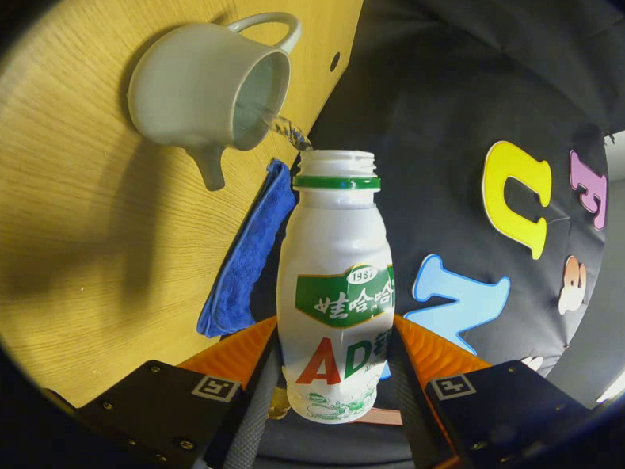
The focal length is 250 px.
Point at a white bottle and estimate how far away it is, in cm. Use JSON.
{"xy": [336, 270], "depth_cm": 9.3}
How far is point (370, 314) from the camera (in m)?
0.097
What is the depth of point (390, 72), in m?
0.532
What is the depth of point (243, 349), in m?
0.094
